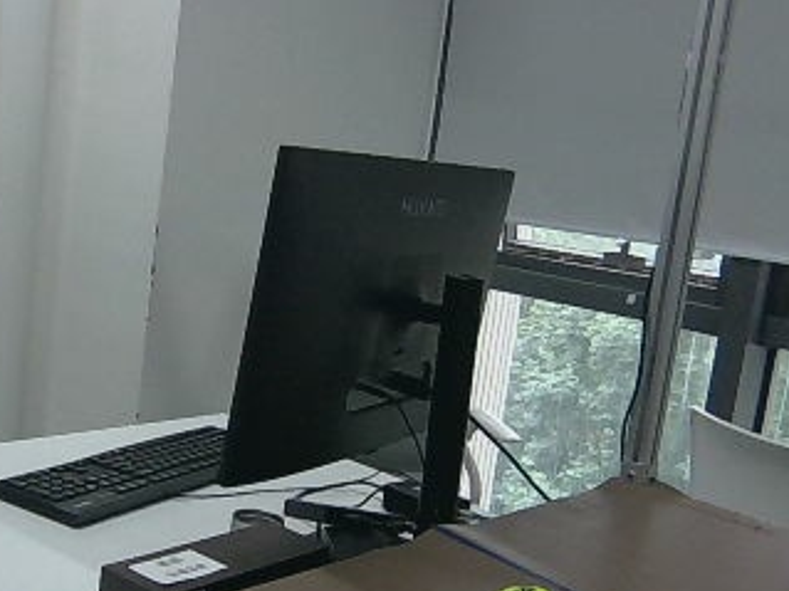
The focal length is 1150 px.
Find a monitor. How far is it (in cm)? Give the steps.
Position in the image: (379, 248)
Opposite edges: (343, 456), (394, 159)
Size in pixels = √((394 - 343)² + (456 - 159)²) = 301 px
Physical size ≈ 31.3 cm
Distance = focal length · physical size / size in pixels = 1150 · 31.3 / 301 = 119.6 cm
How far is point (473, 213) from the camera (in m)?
1.338
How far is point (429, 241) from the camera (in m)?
1.252
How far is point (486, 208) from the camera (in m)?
1.364
